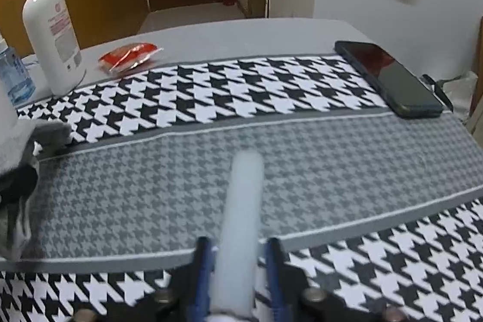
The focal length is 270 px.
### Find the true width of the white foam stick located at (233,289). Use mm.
19 millimetres.

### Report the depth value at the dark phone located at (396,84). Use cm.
24.5 centimetres.

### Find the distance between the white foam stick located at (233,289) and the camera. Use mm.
111 millimetres.

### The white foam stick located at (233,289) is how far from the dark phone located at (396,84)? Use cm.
27.2 centimetres.

